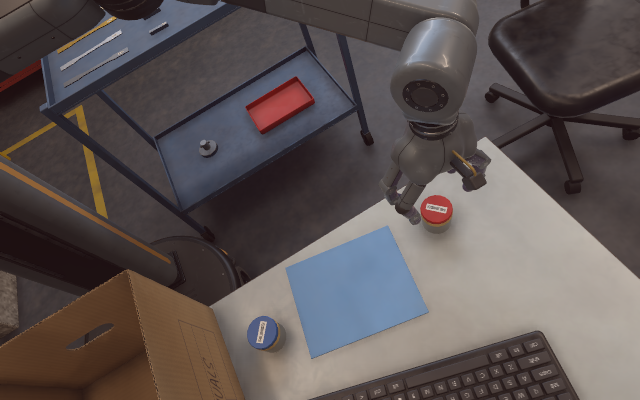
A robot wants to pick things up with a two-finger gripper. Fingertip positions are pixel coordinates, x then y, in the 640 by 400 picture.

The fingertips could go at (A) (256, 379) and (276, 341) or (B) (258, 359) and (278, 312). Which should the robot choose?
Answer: B

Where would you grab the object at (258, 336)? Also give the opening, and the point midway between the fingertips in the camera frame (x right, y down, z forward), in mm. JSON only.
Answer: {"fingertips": [[258, 356], [278, 315]], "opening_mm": 77, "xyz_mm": [-92, 242, 701]}

